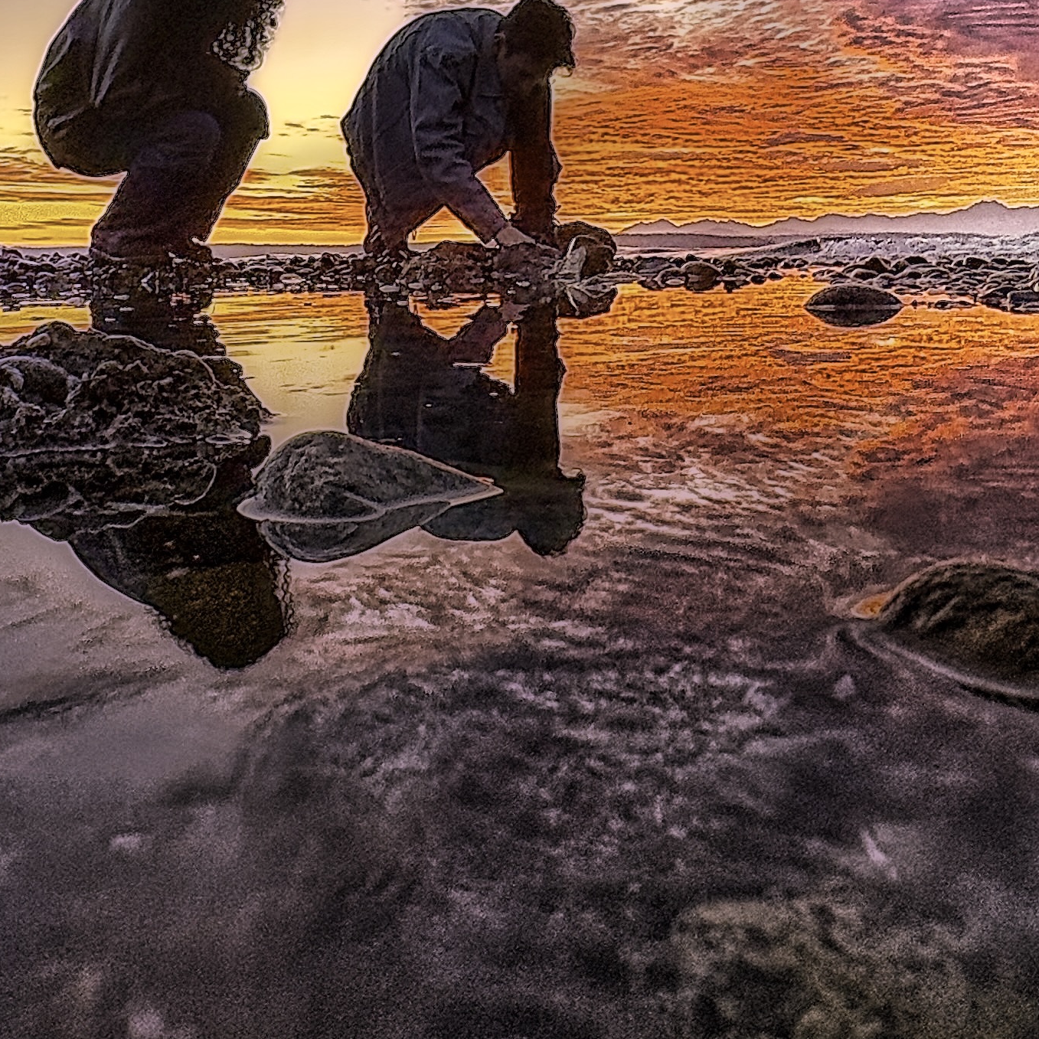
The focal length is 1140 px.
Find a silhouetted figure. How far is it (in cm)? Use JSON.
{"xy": [168, 80], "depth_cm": 327.0}
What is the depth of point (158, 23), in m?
3.135
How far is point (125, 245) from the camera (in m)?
3.465
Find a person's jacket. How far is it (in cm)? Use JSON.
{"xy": [443, 122], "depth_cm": 315.6}
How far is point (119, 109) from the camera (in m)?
3.277
